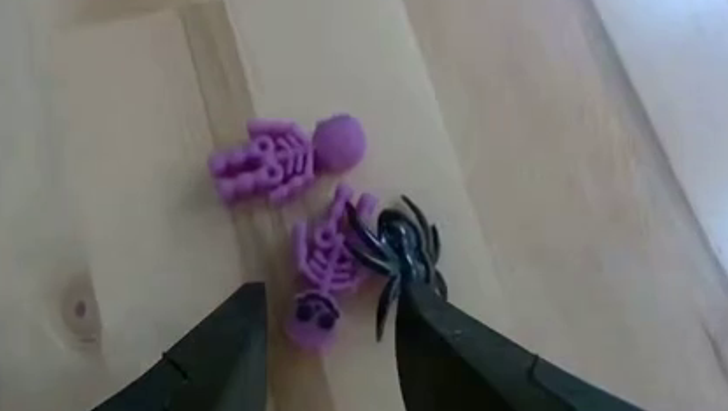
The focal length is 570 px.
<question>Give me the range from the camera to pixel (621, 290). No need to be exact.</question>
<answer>14 centimeters</answer>
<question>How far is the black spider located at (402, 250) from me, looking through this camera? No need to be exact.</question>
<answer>12 centimeters</answer>
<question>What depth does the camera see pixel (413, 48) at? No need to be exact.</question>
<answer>15 centimeters</answer>
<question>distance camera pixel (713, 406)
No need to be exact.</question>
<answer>14 centimeters</answer>
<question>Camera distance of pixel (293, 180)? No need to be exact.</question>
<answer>12 centimeters</answer>
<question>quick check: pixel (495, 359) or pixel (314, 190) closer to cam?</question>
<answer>pixel (495, 359)</answer>
